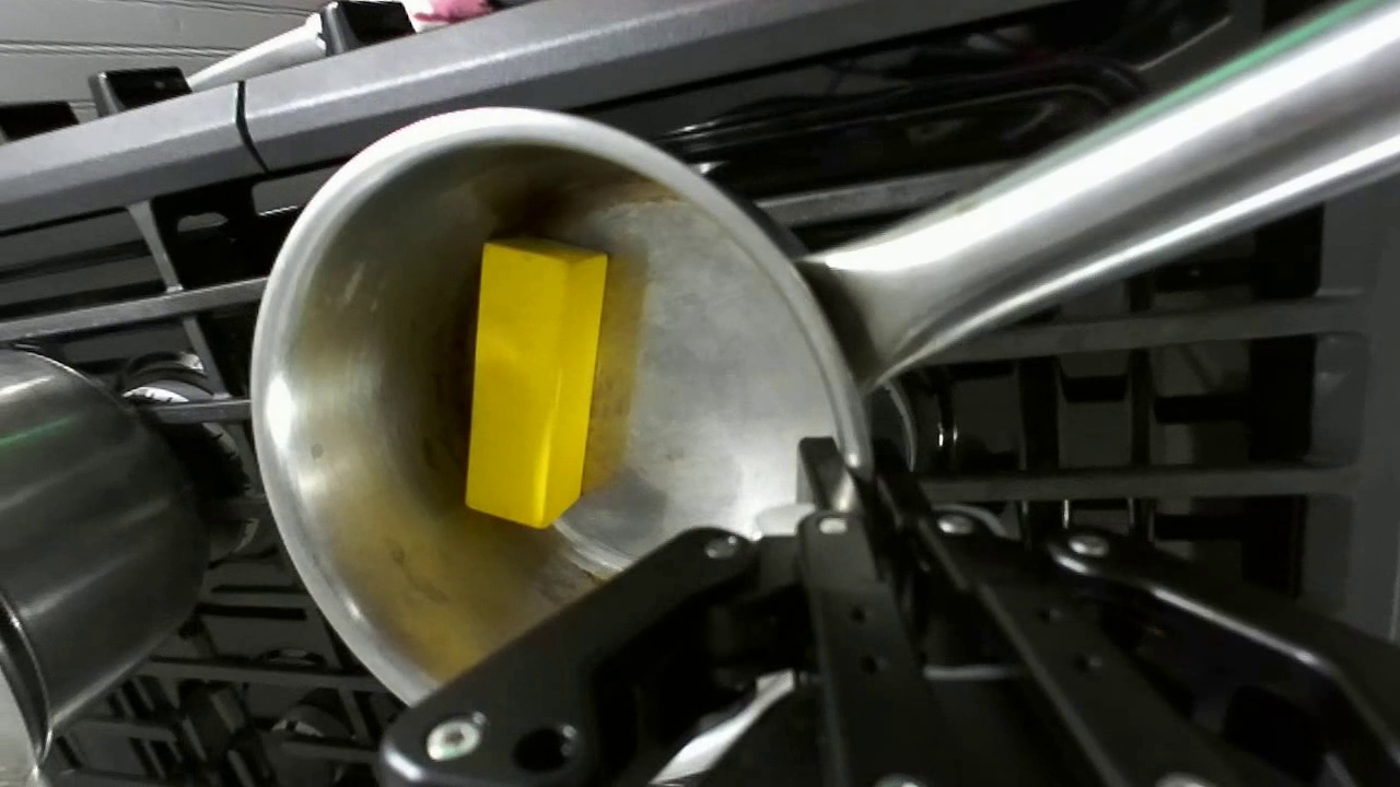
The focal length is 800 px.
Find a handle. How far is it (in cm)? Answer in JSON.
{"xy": [1095, 186], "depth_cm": 14.8}
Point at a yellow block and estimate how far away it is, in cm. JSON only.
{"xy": [536, 382], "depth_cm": 22.0}
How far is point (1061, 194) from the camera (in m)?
0.151
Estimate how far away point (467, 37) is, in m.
0.274
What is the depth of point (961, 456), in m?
0.299
